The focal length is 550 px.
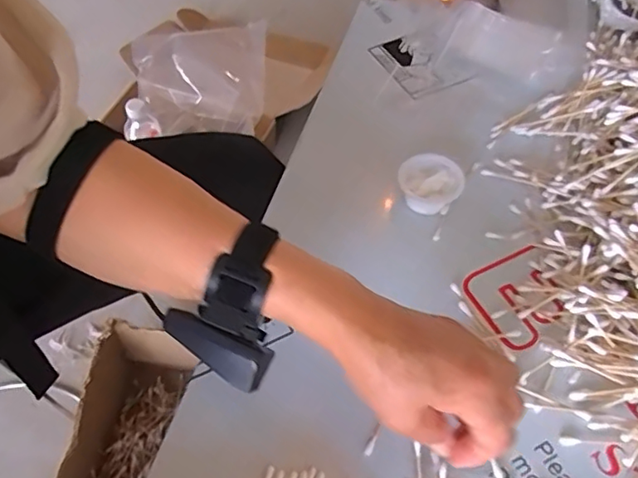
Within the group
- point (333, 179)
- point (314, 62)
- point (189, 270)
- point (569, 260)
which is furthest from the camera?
point (314, 62)

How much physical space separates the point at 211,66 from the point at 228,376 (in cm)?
86.7

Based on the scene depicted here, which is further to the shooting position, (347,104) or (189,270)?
(347,104)

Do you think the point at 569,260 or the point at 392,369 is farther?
the point at 569,260

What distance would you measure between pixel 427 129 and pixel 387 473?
32.7cm

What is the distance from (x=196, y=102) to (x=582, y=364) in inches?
35.48

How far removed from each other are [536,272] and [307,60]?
0.963m

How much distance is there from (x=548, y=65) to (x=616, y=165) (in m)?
0.151

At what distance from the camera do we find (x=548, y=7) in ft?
2.000

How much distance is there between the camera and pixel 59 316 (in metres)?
0.434

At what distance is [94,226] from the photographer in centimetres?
30.5

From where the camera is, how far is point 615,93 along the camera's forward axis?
519mm

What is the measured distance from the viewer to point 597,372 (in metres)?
0.391

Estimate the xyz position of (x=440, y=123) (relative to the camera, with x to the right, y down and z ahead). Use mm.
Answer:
(120, -115, 555)

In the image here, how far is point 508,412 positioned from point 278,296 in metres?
0.150

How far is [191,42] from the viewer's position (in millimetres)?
1109

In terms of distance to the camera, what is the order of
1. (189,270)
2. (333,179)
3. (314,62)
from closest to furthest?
(189,270) < (333,179) < (314,62)

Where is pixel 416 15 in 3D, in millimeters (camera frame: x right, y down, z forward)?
(112, -257, 636)

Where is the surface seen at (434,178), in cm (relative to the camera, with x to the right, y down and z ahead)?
(9.8, -5.2, 48.0)

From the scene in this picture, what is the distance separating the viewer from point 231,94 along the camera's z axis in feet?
3.501

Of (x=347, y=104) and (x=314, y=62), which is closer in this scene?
(x=347, y=104)

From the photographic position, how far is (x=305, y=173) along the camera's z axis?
0.539 m

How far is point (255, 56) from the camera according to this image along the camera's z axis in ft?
3.563
